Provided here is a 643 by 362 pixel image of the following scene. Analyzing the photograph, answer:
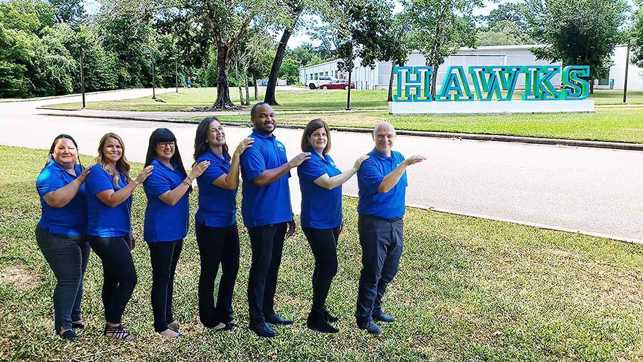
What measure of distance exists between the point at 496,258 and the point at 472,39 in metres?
41.6

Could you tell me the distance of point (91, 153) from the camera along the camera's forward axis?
14.6 meters

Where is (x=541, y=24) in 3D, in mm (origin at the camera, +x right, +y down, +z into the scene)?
(22012, -15669, 58000)

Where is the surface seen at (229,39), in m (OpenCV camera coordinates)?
(-5.71, -8.75, 36.00)

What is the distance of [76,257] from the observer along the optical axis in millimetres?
3701

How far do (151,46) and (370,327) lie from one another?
70407 millimetres

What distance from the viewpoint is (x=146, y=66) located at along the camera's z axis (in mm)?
76938

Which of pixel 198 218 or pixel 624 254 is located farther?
pixel 624 254

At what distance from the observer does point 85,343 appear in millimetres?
3936

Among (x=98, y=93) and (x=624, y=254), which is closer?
(x=624, y=254)

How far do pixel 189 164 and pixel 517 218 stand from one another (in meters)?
7.42

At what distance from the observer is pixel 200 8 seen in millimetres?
31875

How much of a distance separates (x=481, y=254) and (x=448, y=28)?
1500 inches

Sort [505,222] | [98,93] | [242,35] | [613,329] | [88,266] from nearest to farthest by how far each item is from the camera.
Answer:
1. [613,329]
2. [88,266]
3. [505,222]
4. [242,35]
5. [98,93]

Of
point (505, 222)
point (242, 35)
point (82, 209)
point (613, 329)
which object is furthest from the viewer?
point (242, 35)

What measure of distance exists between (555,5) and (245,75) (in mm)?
29965

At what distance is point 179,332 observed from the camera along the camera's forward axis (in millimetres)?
3988

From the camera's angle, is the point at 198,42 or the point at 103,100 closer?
the point at 198,42

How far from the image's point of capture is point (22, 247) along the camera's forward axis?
6367 mm

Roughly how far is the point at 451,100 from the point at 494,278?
80.5 ft

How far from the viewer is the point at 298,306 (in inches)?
184

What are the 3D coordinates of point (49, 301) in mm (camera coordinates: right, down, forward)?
(-2232, 993, 4766)

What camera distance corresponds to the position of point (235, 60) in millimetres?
40500
